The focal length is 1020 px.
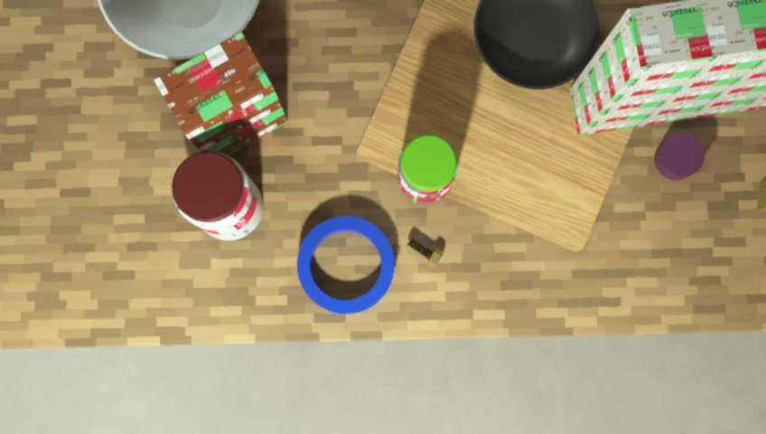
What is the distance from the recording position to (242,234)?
1.09m

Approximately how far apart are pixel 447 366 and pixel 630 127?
826 mm

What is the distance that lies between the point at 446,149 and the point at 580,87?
169 millimetres

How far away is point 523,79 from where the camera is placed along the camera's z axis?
1.12 meters

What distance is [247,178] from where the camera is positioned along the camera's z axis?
1.00 m

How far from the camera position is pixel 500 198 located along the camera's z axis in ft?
3.66

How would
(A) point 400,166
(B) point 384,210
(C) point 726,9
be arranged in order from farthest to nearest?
(B) point 384,210, (A) point 400,166, (C) point 726,9

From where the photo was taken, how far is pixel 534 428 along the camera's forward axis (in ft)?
6.01

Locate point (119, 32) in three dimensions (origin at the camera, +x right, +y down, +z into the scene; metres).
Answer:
(-0.279, -0.195, 1.079)

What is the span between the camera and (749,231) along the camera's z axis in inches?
43.83

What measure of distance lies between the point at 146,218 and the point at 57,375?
85.1 cm

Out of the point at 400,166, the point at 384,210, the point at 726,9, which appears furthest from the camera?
the point at 384,210

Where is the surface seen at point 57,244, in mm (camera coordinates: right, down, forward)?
(-355, 30, 1111)

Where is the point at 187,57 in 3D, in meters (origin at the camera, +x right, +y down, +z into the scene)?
(-0.205, -0.168, 1.072)

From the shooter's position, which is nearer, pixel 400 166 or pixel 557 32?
pixel 400 166

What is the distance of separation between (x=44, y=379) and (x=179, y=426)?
10.21 inches

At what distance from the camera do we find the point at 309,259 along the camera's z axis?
1.08 m

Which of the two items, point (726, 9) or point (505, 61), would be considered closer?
point (726, 9)

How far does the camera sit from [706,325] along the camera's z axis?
43.31 inches

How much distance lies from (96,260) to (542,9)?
0.56 metres

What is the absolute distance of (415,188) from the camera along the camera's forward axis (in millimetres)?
1036

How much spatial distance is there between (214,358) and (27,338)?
765mm
